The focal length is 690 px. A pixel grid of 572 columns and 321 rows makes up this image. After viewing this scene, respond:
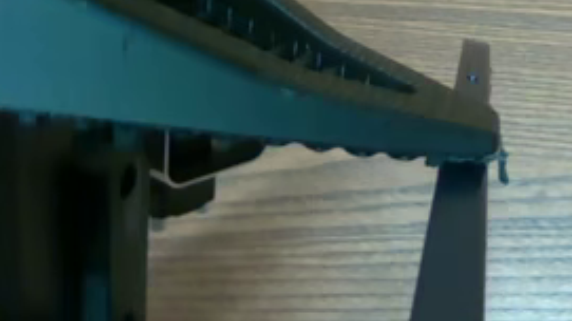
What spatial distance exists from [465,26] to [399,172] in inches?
3.89

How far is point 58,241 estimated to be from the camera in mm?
145

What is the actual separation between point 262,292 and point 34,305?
208 mm

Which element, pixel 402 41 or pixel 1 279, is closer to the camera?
pixel 1 279

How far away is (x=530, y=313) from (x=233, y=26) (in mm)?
242

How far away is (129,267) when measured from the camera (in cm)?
16.4

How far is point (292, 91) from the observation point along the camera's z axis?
9.5 cm

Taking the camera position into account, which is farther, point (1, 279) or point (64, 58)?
point (1, 279)

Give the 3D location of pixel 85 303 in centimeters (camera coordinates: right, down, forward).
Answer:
(-4.4, 3.2, 15.8)

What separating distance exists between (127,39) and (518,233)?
0.28 meters

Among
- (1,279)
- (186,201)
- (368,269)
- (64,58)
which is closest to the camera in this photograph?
(64,58)

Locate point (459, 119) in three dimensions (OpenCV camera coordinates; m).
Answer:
(0.026, -0.006, 0.101)

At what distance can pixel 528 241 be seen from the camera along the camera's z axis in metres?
0.33

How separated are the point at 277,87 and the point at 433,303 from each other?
0.121ft

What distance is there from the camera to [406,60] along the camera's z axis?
1.257 feet

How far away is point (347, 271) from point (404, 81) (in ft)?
0.78

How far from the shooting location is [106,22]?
0.293 ft

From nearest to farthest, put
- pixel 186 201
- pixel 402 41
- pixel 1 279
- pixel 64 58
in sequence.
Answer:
pixel 64 58, pixel 1 279, pixel 186 201, pixel 402 41

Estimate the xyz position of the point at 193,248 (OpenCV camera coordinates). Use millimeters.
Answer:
(-46, 45, 357)

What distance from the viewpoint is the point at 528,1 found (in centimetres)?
38.5

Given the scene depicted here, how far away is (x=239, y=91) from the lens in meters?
0.09

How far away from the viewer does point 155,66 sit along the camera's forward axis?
9.2 cm

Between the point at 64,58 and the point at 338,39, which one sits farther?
the point at 338,39
